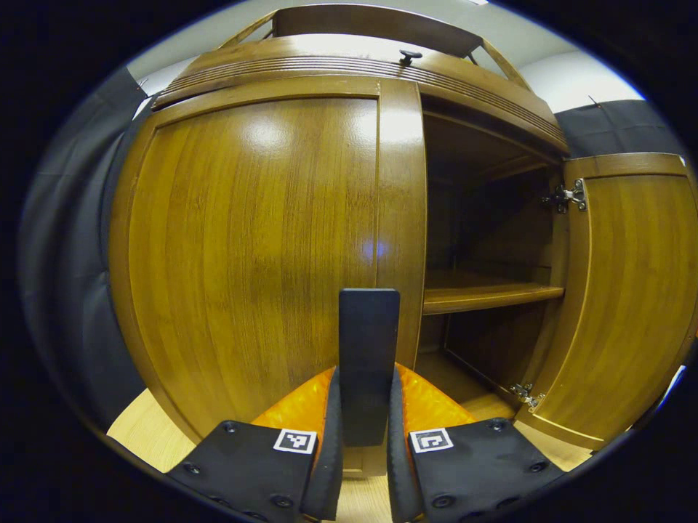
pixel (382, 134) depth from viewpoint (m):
0.15
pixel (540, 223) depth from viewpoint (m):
0.28
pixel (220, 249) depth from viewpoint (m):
0.15
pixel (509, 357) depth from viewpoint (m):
0.34
